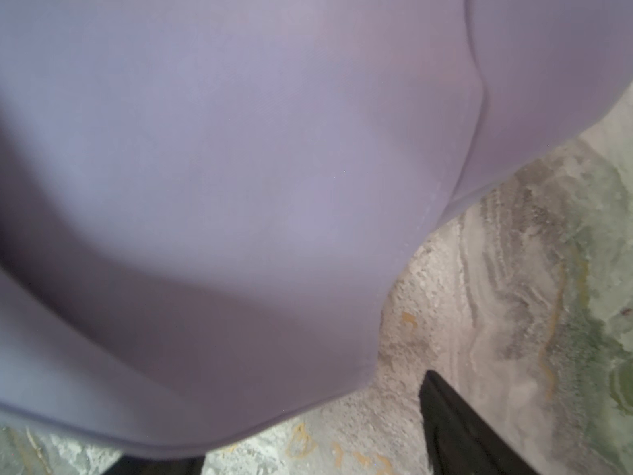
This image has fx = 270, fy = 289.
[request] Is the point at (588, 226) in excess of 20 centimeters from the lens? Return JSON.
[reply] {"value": false}
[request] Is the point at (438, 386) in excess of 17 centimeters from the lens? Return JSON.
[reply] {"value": false}
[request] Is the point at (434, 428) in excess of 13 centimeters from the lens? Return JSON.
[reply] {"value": false}
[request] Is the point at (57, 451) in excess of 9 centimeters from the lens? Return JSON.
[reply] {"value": true}
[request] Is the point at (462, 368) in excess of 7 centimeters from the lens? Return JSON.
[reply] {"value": true}
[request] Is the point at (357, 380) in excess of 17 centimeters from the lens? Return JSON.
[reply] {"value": false}
